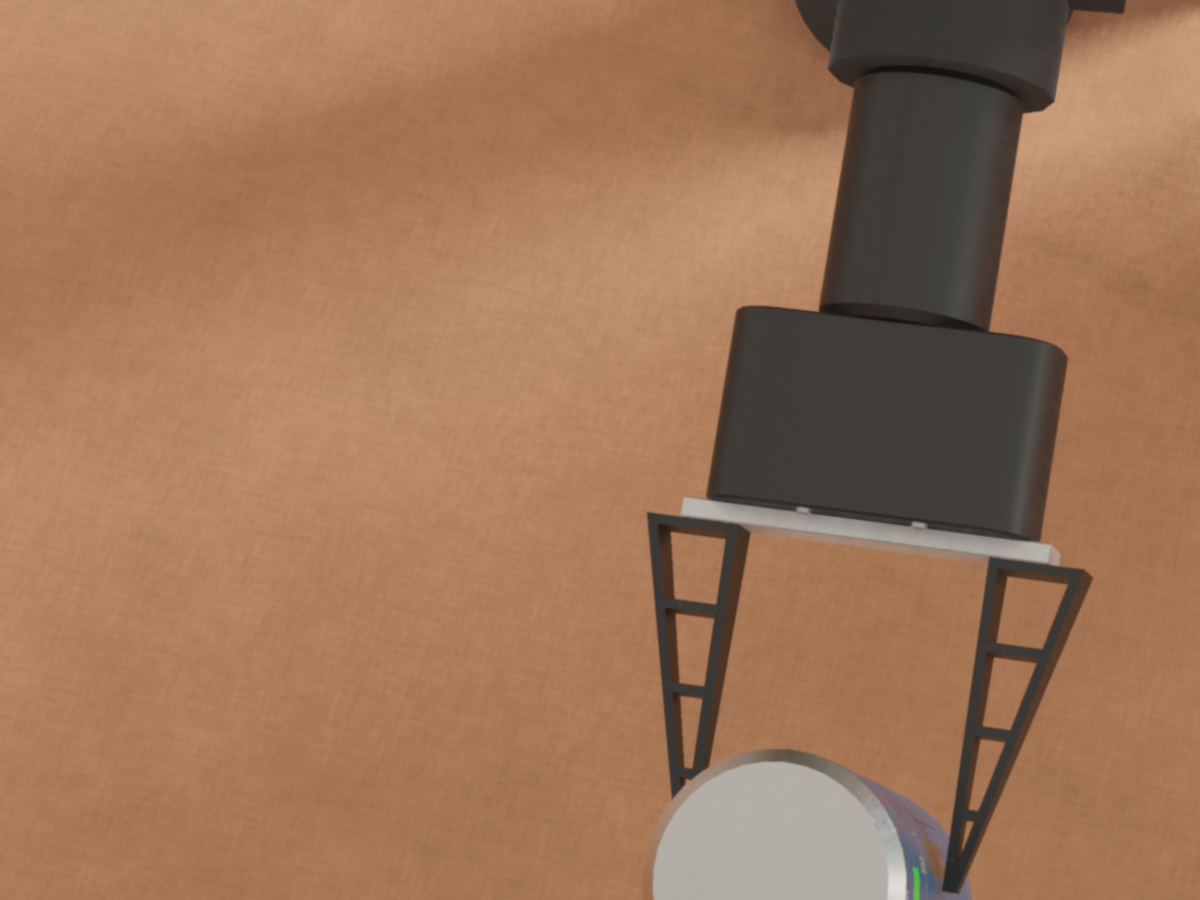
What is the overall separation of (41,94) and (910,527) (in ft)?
1.902

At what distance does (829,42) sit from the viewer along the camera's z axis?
168.7cm

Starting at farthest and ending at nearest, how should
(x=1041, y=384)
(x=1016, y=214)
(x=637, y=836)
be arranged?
(x=1016, y=214), (x=637, y=836), (x=1041, y=384)

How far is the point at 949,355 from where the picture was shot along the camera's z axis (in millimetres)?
1225

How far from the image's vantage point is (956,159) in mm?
1232

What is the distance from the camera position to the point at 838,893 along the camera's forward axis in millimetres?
1170

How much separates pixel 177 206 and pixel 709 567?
263 millimetres

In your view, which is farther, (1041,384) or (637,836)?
(637,836)

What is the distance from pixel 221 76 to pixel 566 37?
137 millimetres

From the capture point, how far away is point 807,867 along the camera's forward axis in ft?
3.850

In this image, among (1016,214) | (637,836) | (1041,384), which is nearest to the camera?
(1041,384)

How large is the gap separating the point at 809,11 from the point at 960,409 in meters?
0.495

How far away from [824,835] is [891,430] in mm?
124

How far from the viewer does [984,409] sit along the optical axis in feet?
4.001

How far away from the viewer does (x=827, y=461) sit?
1229 mm

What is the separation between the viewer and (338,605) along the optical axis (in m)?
1.560

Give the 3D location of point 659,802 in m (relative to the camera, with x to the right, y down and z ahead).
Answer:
(0.021, 0.124, 1.512)

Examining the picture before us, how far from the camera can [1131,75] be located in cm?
168.7

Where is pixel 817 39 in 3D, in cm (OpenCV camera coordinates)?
(8.5, -16.1, 169.4)

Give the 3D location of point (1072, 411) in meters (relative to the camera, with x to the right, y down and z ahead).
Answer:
(0.175, -0.014, 1.600)

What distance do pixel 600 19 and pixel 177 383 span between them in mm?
234

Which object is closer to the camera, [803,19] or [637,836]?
[637,836]
